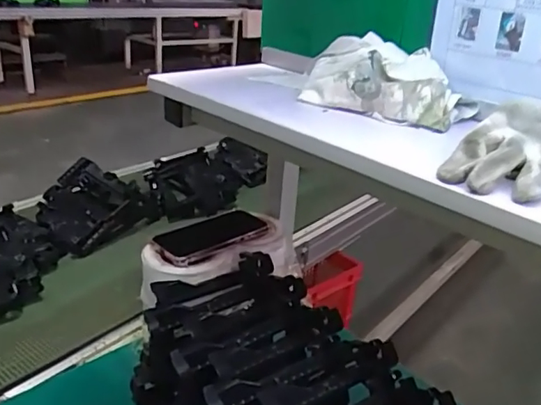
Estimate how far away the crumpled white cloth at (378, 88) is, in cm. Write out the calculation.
Opposite edges: (308, 71), (479, 108)
Real size: about 19.4 cm
Apparent size = sqrt((479 - 308)^2 + (108 - 71)^2) = 175 px
Focal length: about 520 px
Depth = focal length * real size / apparent size = 520 * 19.4 / 175 = 57.6 cm
